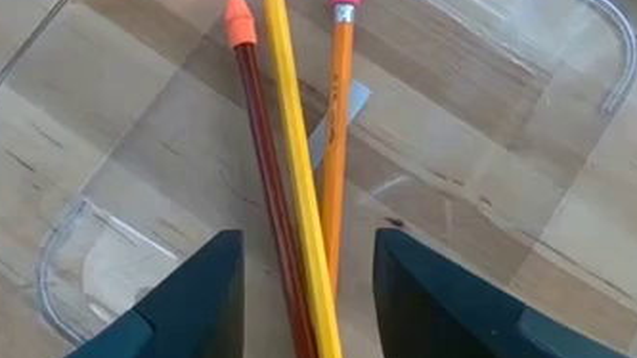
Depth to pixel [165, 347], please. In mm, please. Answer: ~64 mm.
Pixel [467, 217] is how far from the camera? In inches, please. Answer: ~9.6 in.
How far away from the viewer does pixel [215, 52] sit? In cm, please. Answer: ~24.4 cm.
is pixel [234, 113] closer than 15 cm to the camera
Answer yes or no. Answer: No.
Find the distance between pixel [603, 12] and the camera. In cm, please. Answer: ~26.3 cm.
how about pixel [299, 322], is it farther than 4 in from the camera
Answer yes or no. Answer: Yes.
